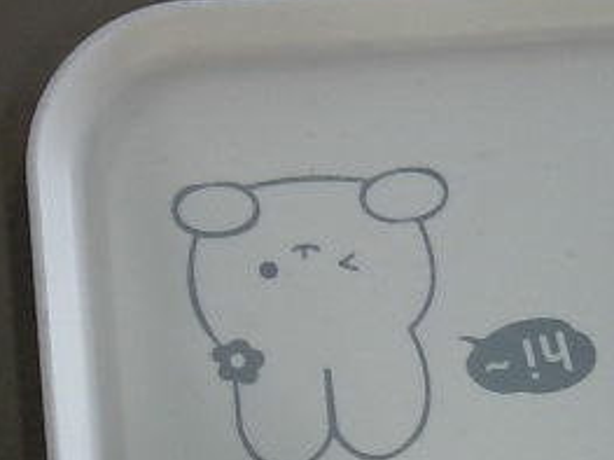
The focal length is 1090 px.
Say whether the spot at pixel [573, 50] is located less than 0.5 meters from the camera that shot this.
yes
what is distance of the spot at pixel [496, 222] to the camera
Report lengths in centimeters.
24.2 centimeters
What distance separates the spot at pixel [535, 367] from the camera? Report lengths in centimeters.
23.7 centimeters
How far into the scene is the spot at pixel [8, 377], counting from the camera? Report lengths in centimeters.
22.2 centimeters
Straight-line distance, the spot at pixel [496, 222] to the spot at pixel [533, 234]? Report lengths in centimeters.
0.9 centimeters
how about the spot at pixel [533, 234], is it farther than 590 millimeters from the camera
no
